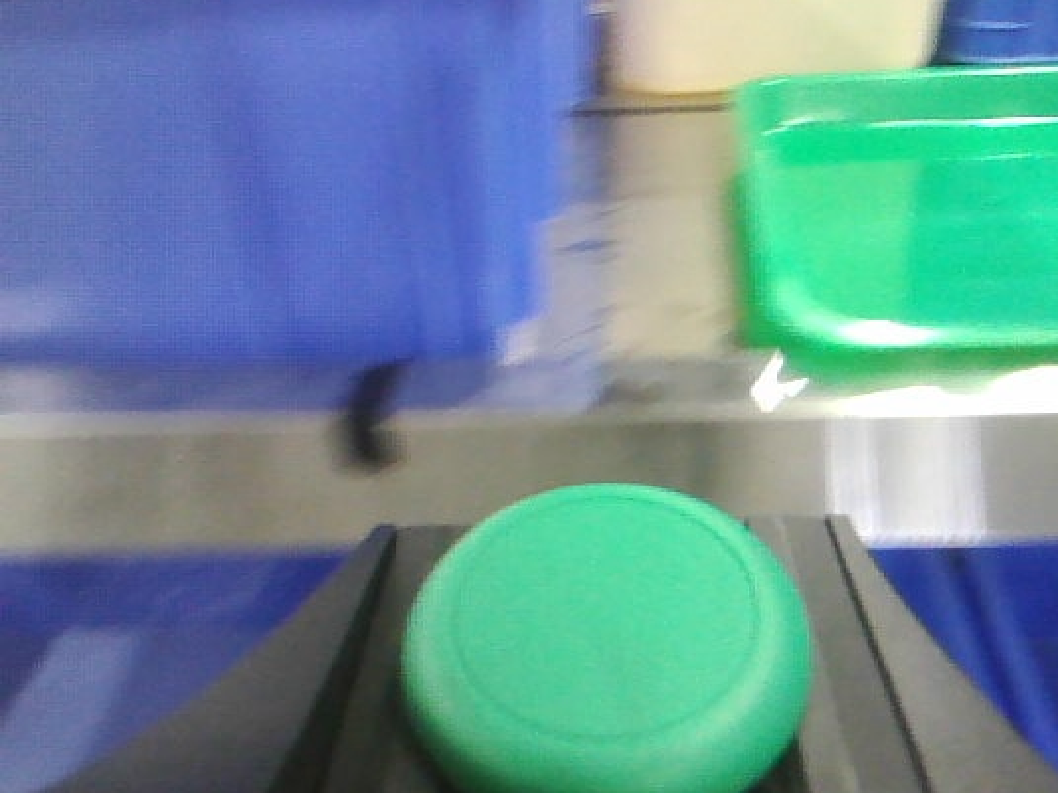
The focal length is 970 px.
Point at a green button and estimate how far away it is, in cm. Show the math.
Position in the image: (608, 639)
Edge pixels: (404, 658), (807, 658)
Span in pixels = 807 - 404 = 403 px
True span: about 3.5 cm
Distance from the camera = focal length * true span / span in pixels = 970 * 3.5 / 403 = 8.4 cm
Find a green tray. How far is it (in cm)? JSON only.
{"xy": [946, 216], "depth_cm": 49.8}
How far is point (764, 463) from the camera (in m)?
0.329
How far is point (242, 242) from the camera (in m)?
0.341
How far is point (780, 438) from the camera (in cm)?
32.5
